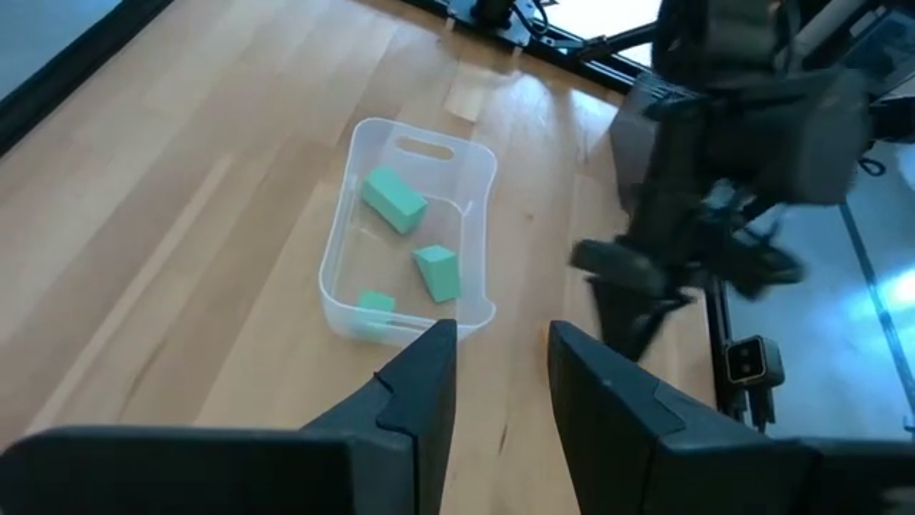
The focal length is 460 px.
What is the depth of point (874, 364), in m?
1.897
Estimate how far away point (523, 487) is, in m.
0.388
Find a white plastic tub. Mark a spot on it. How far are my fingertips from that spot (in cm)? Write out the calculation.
Where the fingertips would meet: pixel (504, 344), depth ≈ 11.0 cm
White plastic tub: pixel (366, 263), depth ≈ 44.8 cm
Ahead = object depth - fingertip depth = 44.8 - 11.0 = 33.8 cm
Right of the fingertips ≈ -10.2 cm
Down from the fingertips ≈ -1.8 cm
Distance = sqrt(ahead^2 + right^2 + down^2) = sqrt(33.8^2 + (-10.2)^2 + (-1.8)^2) = 35.4 cm
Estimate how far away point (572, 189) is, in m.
0.595
